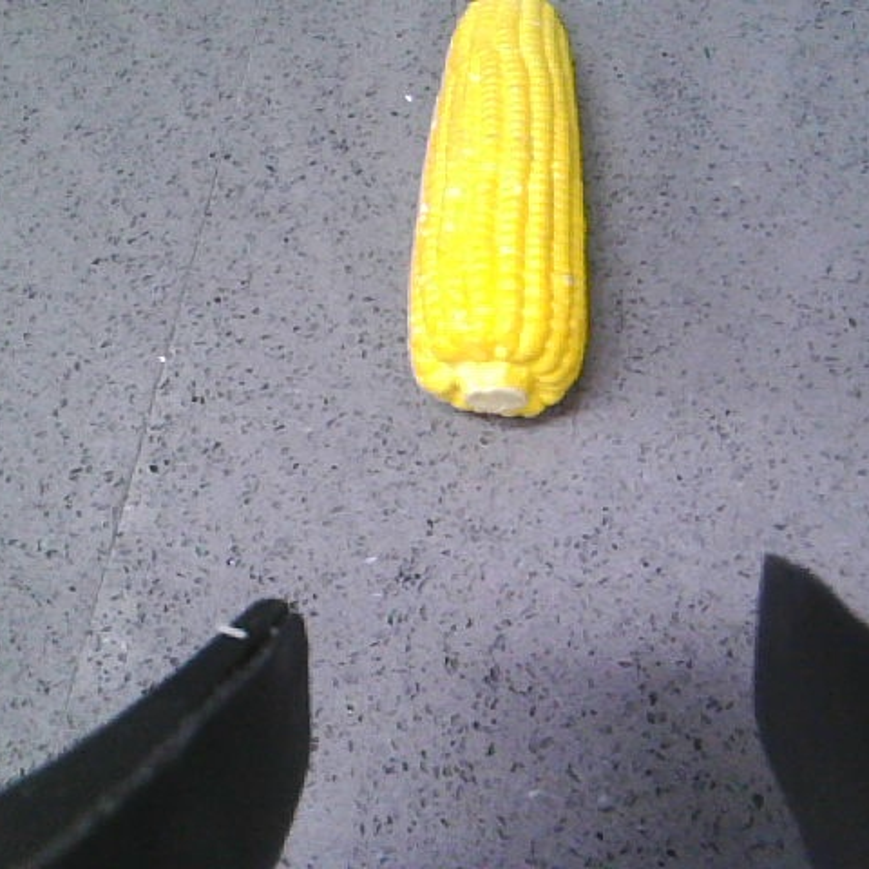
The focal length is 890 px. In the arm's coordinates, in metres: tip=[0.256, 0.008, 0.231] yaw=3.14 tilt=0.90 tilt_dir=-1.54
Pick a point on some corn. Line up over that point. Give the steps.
Corn: pixel (498, 299)
Spot straight below the gripper: (563, 796)
Gap right in the image ~ -0.011 m
Gap up in the image ~ 0.116 m
Image right, in the arm's axes = (cos(yaw), sin(yaw)) = (cos(3.14), sin(3.14)) = (-1.000, 0.002)
Image up, in the arm's axes = (-sin(yaw), cos(yaw)) = (-0.002, -1.000)
Move = gap right * image right + gap up * image up = -0.011 * (-1.000, 0.002) + 0.116 * (-0.002, -1.000) = (0.011, -0.116) m
New position = tip + move = (0.256, 0.008) + (0.011, -0.116) = (0.267, -0.108) m
Distance to move = sqrt(0.011**2 + (-0.116)**2) = 0.117 m
Lined up to begin with (within 0.02 m)? 0.117 >= 0.02, so no
